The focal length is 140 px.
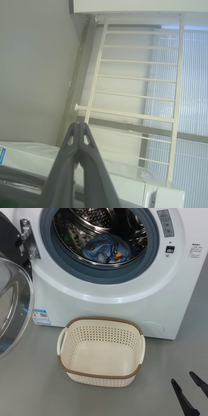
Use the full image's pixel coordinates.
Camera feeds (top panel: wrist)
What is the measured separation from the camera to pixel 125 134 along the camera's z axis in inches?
47.60

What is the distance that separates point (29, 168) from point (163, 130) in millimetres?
1018

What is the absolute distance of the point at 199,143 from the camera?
1.21 meters

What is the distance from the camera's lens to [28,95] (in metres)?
0.78

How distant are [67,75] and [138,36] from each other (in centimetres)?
74.2

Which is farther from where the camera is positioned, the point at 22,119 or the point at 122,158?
the point at 122,158

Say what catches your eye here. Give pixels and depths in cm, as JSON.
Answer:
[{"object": "white railing", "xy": [134, 80], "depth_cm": 127.5}]

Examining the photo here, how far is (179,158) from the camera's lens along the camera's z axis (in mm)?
1195

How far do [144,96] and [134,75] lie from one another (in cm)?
19.7

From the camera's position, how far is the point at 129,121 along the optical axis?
1.24 m

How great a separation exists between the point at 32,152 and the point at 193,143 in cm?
119.2

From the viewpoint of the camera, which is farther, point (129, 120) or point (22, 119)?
point (129, 120)

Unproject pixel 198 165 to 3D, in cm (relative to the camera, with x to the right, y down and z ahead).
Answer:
(71.9, 46.6, 117.7)

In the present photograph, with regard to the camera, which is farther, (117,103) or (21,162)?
(117,103)

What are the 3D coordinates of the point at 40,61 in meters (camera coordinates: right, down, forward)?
(-0.404, -0.271, 0.849)

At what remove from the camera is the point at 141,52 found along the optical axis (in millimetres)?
1315

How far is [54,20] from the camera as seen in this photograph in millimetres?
953

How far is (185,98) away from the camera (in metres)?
1.27
